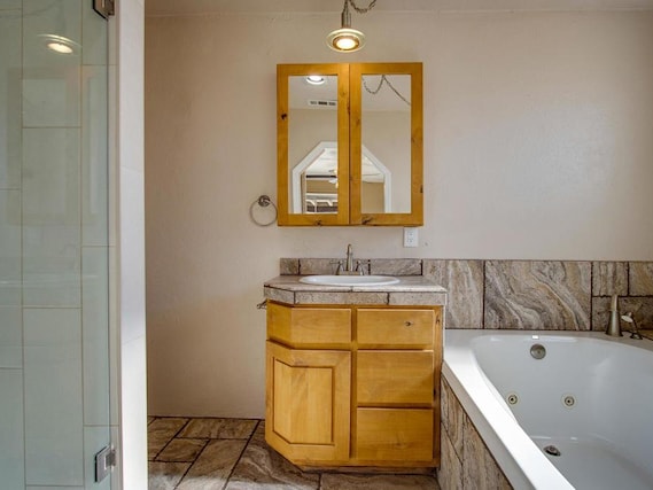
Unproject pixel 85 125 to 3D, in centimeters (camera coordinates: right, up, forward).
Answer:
(-71, 35, 111)

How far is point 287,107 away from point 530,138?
1.38 meters

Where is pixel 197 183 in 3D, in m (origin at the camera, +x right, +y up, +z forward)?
(-0.76, 0.37, 2.22)

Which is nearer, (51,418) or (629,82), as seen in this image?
(51,418)

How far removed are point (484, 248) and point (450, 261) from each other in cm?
21

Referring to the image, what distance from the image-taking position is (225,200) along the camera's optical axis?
2.20 metres

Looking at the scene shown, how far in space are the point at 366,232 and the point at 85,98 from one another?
145 cm

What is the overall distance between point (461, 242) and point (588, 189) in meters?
0.76

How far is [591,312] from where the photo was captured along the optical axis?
6.58ft

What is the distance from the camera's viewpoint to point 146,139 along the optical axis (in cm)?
224

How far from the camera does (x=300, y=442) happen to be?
1.64 m

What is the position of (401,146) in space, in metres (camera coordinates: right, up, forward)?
(0.41, 0.54, 2.03)

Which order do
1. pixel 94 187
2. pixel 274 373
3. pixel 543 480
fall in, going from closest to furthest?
pixel 543 480, pixel 94 187, pixel 274 373

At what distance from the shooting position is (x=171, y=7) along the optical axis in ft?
6.99

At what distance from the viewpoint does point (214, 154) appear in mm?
2207

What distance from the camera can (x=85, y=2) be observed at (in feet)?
3.51

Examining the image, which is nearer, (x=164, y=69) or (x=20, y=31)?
(x=20, y=31)

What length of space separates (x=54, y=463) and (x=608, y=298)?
2573mm

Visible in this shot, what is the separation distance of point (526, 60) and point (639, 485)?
6.83 ft

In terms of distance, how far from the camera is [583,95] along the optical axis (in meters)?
2.02

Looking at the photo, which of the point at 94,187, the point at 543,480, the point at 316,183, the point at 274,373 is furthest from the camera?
the point at 316,183

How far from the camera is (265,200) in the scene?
7.12ft
